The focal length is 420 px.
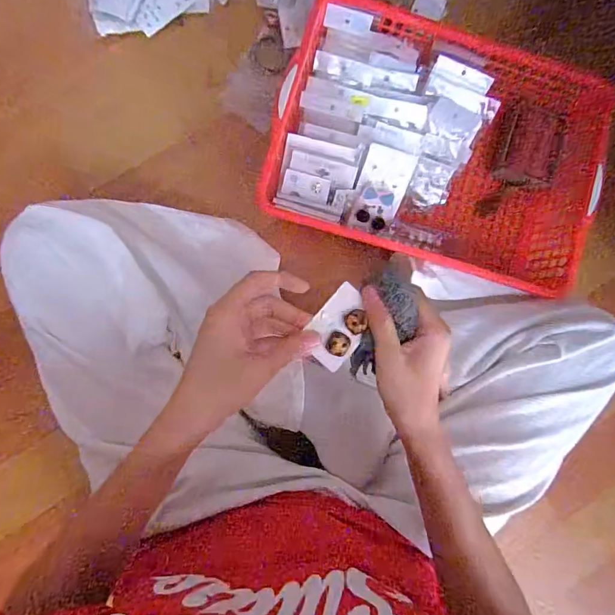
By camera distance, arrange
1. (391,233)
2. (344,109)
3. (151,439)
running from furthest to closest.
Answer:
(391,233)
(344,109)
(151,439)

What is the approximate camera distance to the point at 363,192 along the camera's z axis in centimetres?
53.6

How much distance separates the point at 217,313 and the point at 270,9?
487 mm

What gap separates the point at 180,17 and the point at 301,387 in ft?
1.740

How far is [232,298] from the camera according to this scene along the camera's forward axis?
319 millimetres

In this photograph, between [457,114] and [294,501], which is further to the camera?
[457,114]

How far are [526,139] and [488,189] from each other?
0.079 meters

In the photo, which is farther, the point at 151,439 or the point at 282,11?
the point at 282,11

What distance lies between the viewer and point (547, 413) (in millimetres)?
466

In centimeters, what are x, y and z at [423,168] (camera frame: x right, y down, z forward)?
(15.6, -18.7, 55.7)

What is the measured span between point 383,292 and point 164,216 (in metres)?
0.285

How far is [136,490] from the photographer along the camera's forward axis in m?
0.277

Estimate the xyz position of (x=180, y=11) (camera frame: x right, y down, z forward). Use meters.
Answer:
(-0.175, -0.410, 0.568)

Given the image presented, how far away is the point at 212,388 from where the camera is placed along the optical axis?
0.311 m

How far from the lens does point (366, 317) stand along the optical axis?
34.1cm

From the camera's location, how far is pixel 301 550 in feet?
1.318

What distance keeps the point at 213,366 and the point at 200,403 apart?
28mm

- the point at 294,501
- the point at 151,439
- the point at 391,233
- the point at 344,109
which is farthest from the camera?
the point at 391,233

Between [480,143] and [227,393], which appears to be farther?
[480,143]

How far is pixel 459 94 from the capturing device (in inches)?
20.89

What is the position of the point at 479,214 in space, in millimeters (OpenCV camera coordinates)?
(249, -134, 601)

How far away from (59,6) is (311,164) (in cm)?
40.2

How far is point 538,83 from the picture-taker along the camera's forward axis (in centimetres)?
53.7
